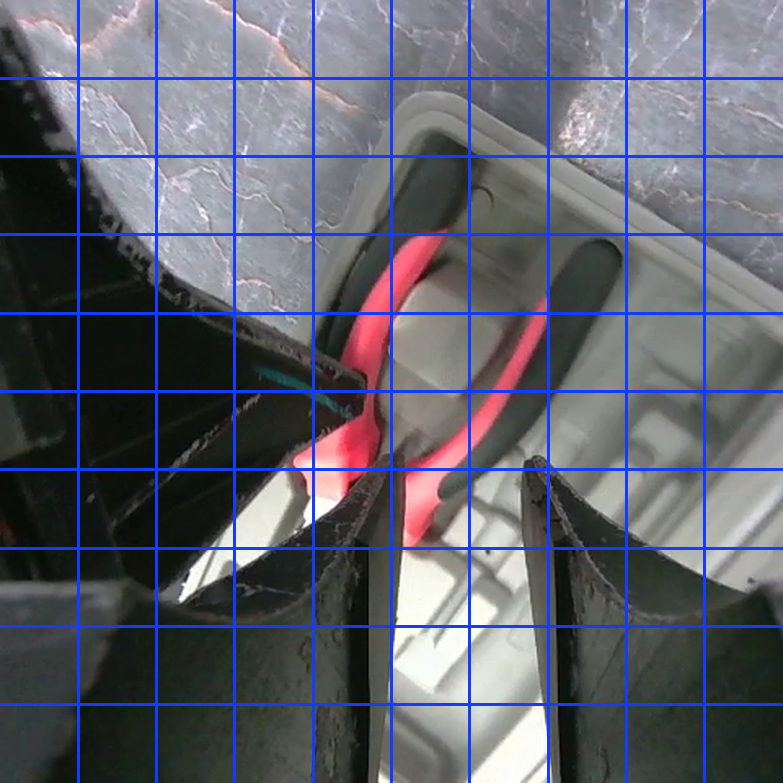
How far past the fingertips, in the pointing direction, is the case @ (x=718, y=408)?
23 mm
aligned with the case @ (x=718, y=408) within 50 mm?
no
